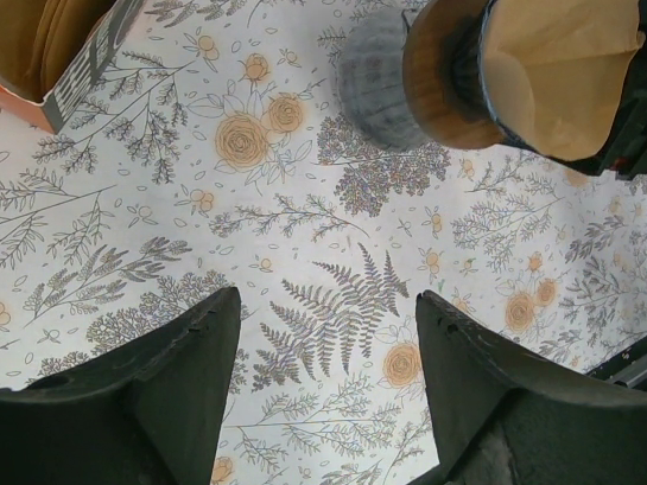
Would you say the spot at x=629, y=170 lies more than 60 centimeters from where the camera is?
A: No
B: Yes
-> A
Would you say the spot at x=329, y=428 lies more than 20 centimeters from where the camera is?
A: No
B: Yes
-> B
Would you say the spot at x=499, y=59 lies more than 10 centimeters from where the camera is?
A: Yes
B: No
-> A
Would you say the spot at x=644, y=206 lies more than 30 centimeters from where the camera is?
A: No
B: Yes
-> B
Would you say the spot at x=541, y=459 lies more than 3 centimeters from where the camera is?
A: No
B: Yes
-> B
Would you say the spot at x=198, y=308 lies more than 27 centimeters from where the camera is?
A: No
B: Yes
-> A
